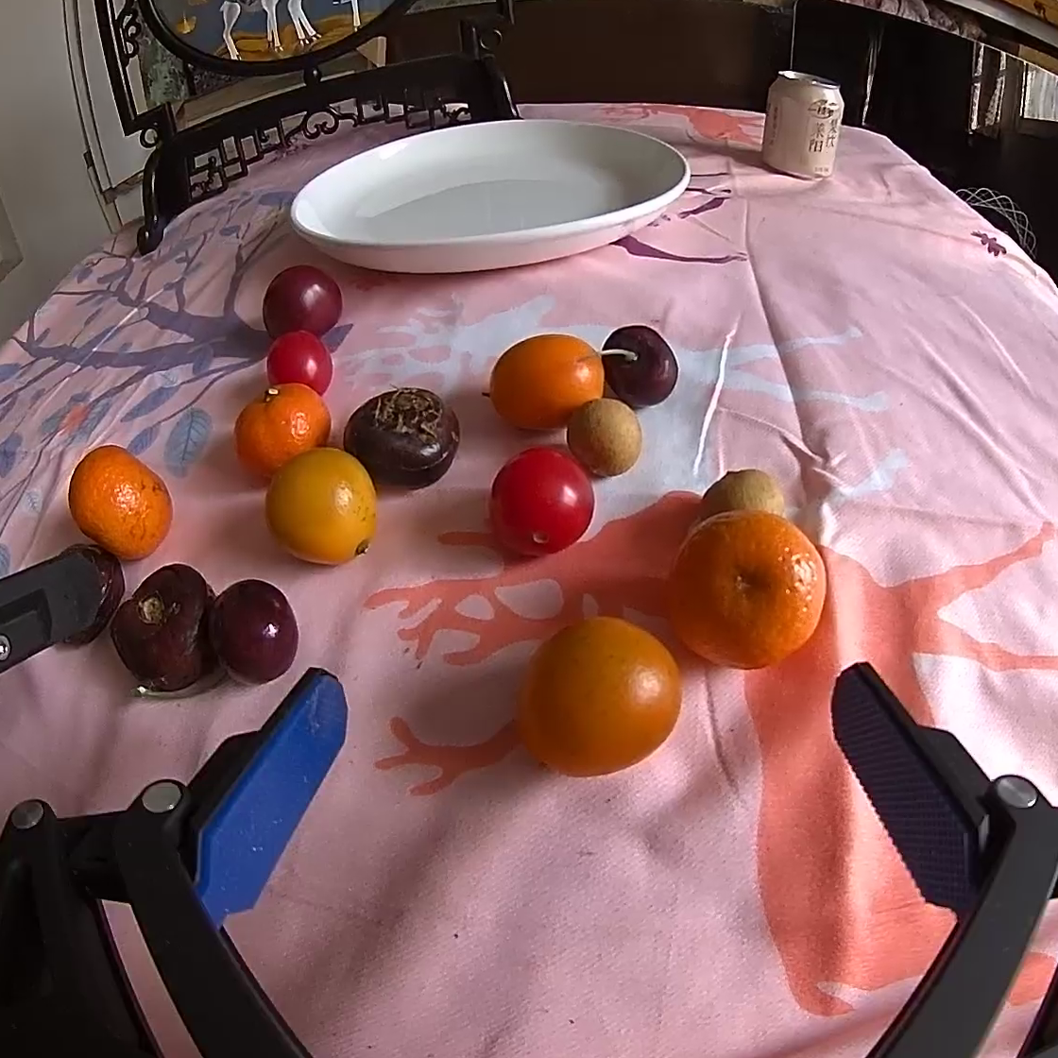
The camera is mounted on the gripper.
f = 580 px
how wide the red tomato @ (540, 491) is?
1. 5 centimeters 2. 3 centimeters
2
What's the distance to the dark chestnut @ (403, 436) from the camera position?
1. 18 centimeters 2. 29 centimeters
1
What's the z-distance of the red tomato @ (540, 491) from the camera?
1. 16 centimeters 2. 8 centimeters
1
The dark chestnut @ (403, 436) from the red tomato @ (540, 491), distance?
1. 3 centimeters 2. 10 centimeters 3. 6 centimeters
3
